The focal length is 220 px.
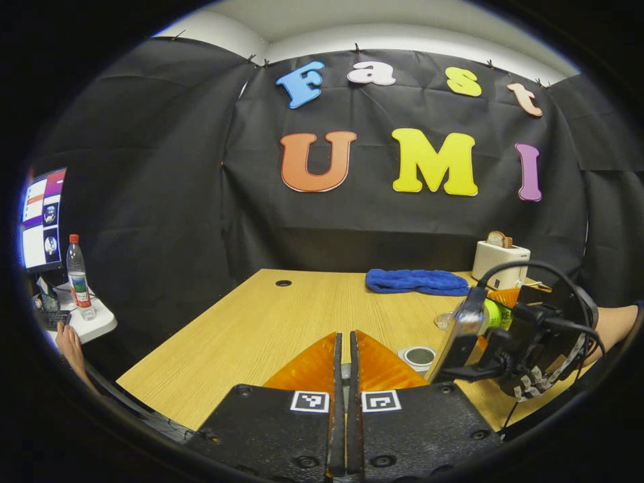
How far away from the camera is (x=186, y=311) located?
69.6 cm

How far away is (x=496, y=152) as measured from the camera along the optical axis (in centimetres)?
57.7

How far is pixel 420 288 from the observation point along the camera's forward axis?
573mm

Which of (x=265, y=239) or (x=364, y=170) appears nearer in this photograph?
(x=364, y=170)

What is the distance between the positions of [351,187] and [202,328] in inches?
27.00

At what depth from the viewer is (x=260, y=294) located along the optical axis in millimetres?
583

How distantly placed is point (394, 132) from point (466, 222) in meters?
0.478

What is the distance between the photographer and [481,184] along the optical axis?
61.8 cm

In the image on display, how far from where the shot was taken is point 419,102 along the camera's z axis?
0.649 meters

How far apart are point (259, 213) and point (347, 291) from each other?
0.494 m

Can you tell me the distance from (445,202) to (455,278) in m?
0.311

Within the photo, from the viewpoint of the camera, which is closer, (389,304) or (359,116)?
(389,304)

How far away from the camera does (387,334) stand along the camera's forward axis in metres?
0.378

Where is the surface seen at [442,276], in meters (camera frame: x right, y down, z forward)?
(0.380, 0.127, 0.594)

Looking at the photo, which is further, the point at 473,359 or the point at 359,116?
the point at 359,116

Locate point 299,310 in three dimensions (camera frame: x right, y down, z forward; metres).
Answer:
(-0.057, 0.190, 0.494)

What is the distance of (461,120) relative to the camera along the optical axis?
0.606 metres
